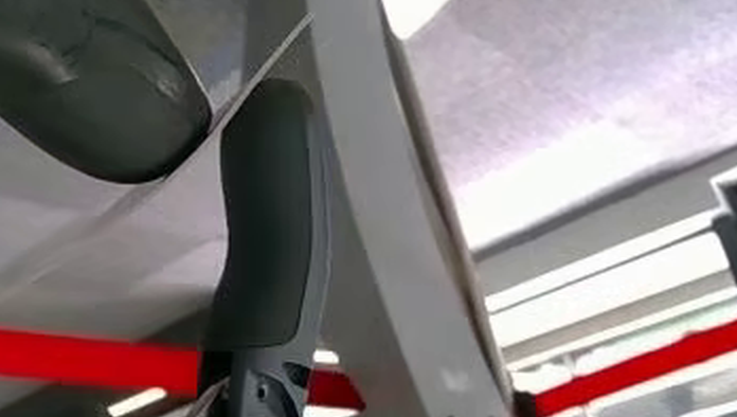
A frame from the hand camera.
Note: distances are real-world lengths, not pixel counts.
Please give distance of the point at [541, 24] from the point at [217, 45].
87 centimeters
For this image, determine the depth of the point at [174, 373].
100 centimeters
Compute the depth of the point at [217, 45] in camera coordinates.
203 centimeters
Estimate the extra distance from the camera to the point at [549, 236] compared with the point at [541, 24].
165 centimeters
Where along the depth axis is the point at [274, 32], counting from the camera?
142 centimeters
So how far is the point at [346, 87] from the point at [174, 373]?
58 centimeters
